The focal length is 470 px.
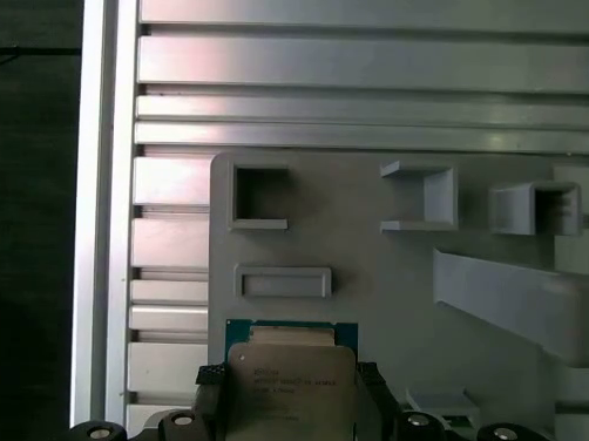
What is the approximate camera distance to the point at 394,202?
29.8cm

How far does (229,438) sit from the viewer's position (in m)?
0.154

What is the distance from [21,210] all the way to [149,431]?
1.188m

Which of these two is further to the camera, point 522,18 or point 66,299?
point 66,299

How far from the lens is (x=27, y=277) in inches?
43.52

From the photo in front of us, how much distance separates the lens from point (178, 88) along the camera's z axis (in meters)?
0.298

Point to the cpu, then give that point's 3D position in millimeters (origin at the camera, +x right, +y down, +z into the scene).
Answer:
[290, 397], at (-2, 58, 155)

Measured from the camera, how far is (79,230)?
0.958 feet

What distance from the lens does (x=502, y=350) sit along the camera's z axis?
0.997ft

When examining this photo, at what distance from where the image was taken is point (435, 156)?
303 mm

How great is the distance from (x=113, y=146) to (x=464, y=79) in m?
0.232

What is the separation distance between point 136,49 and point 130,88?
0.026 metres

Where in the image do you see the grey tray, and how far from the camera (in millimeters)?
[393, 291], 298 millimeters

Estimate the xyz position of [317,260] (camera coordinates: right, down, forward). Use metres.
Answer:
(0.014, 0.025, 0.295)

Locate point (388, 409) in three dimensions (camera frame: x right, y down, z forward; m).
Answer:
(0.025, 0.050, 0.127)

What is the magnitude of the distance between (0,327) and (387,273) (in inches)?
45.00

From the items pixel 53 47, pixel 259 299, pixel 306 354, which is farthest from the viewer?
pixel 53 47

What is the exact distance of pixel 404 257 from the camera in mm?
299

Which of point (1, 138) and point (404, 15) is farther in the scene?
point (1, 138)
